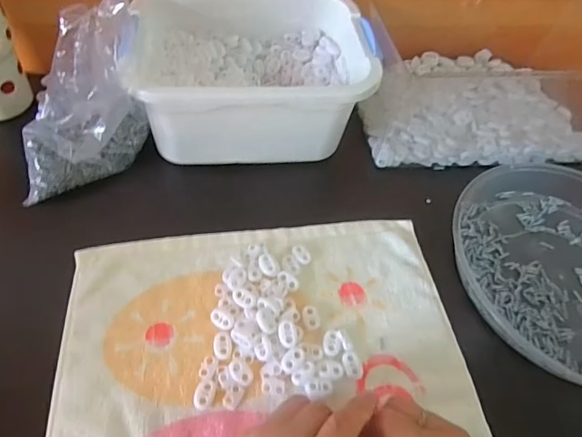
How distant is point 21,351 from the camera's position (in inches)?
17.24

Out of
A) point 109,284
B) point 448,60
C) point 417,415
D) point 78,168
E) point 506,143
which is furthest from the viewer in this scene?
point 448,60

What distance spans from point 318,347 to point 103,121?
0.931 feet

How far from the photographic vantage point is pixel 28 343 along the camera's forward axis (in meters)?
0.447

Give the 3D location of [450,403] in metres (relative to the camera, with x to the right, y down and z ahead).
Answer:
(0.128, 0.149, 0.365)

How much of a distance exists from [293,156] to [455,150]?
18.8cm

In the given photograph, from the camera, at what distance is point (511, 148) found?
1.666 ft

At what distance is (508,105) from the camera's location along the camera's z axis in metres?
0.554

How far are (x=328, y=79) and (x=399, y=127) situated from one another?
0.360 ft

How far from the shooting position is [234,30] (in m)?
0.507

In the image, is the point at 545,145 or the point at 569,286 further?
the point at 545,145

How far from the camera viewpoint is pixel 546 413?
1327mm

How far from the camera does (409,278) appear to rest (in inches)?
16.54

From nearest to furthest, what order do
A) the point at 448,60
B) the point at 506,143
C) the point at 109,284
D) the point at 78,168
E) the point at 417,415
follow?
1. the point at 417,415
2. the point at 109,284
3. the point at 78,168
4. the point at 506,143
5. the point at 448,60

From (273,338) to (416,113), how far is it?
0.337m

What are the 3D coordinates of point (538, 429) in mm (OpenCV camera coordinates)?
(716, 609, 1332)

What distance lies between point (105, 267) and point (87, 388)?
0.344 feet

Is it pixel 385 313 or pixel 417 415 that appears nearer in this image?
pixel 417 415

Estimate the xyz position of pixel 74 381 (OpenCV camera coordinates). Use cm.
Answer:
(-17.0, 12.8, 33.0)

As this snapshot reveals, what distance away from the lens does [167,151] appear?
1.493 ft

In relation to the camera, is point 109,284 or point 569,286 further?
point 569,286

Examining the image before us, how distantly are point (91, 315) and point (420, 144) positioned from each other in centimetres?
39.2

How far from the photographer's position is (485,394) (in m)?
1.395
